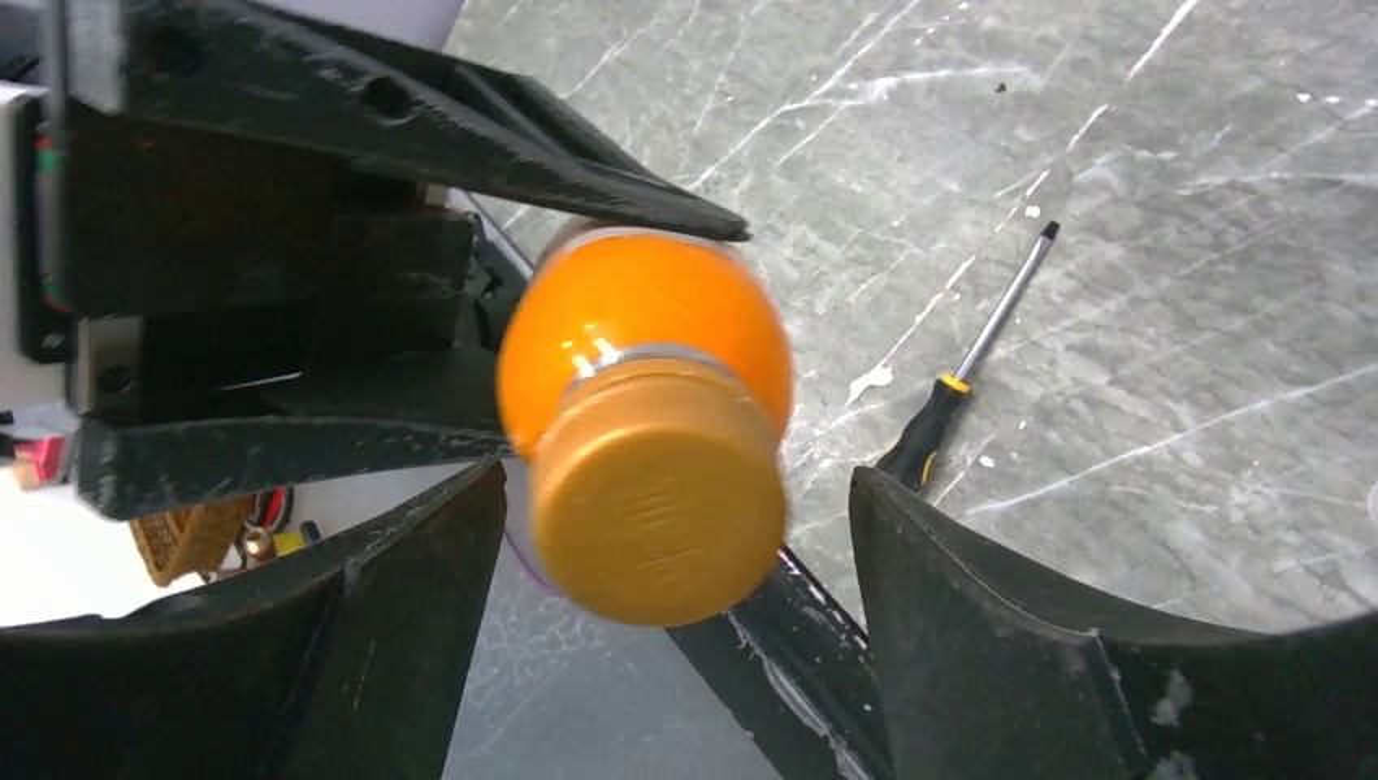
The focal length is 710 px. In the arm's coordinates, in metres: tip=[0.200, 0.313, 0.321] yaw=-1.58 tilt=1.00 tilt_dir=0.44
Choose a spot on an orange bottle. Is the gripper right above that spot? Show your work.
Orange bottle: at (644, 356)
Where the gripper would land: (994, 414)
Offset right in the image: about 0.014 m, after correcting for the viewing angle (in raw pixels, the point is left of the landing spot)
Offset up in the image: about 0.024 m
Image right, in the arm's axes = (cos(yaw), sin(yaw)) = (cos(-1.58), sin(-1.58)) = (-0.009, -1.000)
Image up, in the arm's axes = (-sin(yaw), cos(yaw)) = (1.000, -0.009)
Move = offset right * image right + offset up * image up = 0.014 * (-0.009, -1.000) + 0.024 * (1.000, -0.009) = (0.024, -0.014) m
Goal = tip + move = (0.200, 0.313) + (0.024, -0.014) = (0.224, 0.299) m
Length of the move = sqrt(0.024^2 + (-0.014)^2) = 0.028 m
Lined up (within 0.02 m)? 0.028 >= 0.02, so no
